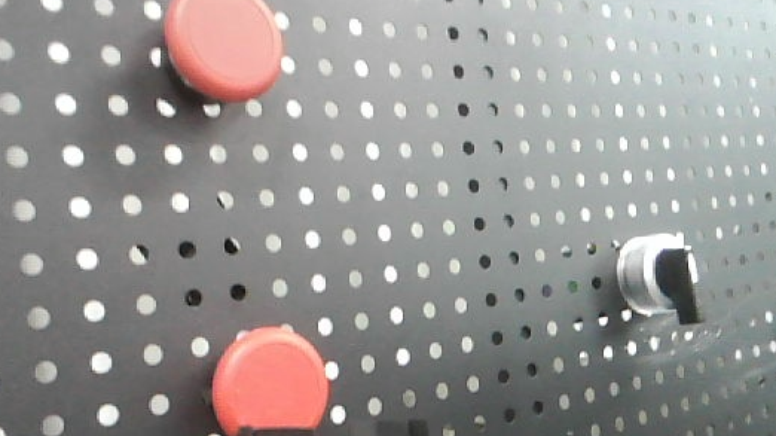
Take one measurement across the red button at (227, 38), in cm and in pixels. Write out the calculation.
Actual span ≈ 3.7 cm
Endpoints: (165, 38), (280, 38)
Span in pixels = 280 - 165 = 115 px
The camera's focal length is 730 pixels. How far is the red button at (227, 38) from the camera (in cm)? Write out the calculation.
Depth = focal length * actual span / span in pixels = 730 * 3.7 / 115 = 23.5 cm
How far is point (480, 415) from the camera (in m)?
0.293
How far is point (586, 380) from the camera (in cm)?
32.4
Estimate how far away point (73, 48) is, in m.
0.223
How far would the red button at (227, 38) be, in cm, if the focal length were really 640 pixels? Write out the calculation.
Depth = focal length * actual span / span in pixels = 640 * 3.7 / 115 = 20.6 cm
